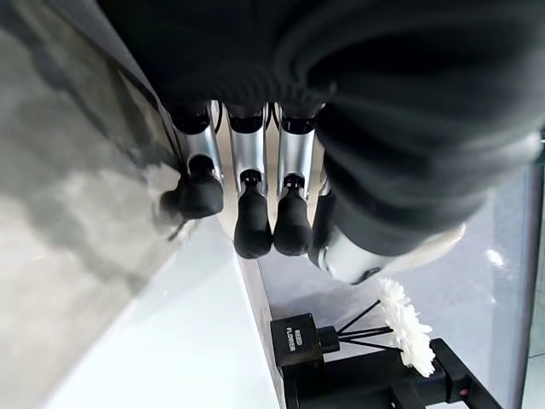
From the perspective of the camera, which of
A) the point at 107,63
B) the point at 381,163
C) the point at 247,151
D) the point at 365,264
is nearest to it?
the point at 381,163

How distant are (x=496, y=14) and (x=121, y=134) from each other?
0.100 metres

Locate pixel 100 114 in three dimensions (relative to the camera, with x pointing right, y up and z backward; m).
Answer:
(-0.054, 0.033, -0.081)

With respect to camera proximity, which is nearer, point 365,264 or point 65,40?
point 65,40

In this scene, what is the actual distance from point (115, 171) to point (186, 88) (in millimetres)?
40

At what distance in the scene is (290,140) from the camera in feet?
0.385

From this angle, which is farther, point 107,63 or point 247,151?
point 247,151

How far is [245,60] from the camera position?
0.061 metres

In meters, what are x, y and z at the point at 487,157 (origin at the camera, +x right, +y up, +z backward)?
(0.042, 0.013, -0.053)

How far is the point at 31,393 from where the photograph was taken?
0.093m

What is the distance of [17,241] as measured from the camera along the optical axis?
0.211 feet

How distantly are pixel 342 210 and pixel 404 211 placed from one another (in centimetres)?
1.9

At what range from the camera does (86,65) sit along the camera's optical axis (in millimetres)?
74

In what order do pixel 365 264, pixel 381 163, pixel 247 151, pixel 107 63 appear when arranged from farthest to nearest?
pixel 247 151
pixel 365 264
pixel 107 63
pixel 381 163

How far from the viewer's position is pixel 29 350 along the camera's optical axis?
83 millimetres

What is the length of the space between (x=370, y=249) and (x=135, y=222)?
0.307 feet

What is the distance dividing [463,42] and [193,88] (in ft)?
0.205

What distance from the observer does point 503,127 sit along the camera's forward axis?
0.048 meters

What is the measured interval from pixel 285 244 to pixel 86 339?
9.2 cm

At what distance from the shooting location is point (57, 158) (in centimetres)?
6.9

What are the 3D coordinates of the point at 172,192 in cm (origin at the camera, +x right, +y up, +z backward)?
(-5.3, 1.5, -13.4)

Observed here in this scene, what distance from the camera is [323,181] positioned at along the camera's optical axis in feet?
0.386

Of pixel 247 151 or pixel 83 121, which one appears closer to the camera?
pixel 83 121
